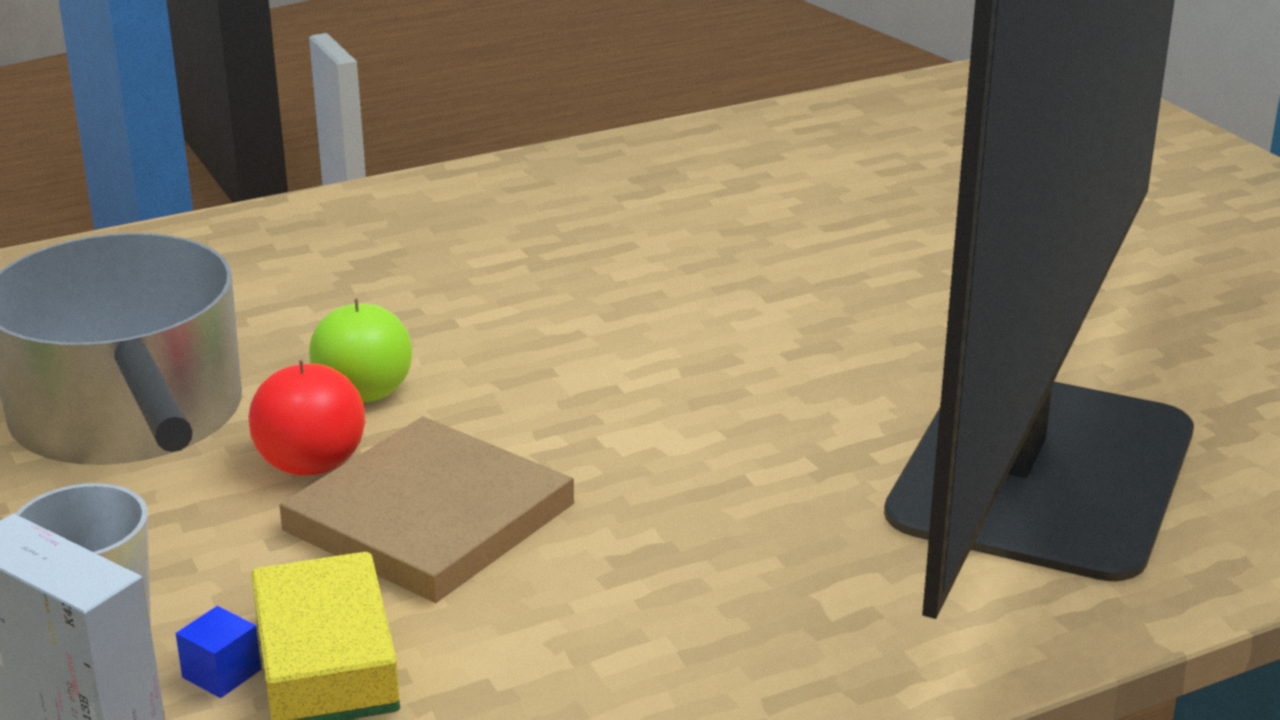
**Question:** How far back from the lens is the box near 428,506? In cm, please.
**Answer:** Approx. 123cm

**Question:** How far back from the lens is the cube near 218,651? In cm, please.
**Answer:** Approx. 108cm

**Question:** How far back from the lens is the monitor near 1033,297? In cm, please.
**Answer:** Approx. 110cm

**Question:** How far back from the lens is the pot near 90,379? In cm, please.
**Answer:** Approx. 128cm

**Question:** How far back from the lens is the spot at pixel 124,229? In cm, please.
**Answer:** Approx. 164cm

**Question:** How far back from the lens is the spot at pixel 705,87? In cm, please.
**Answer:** Approx. 451cm

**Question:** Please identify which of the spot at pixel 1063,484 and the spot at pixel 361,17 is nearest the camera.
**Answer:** The spot at pixel 1063,484

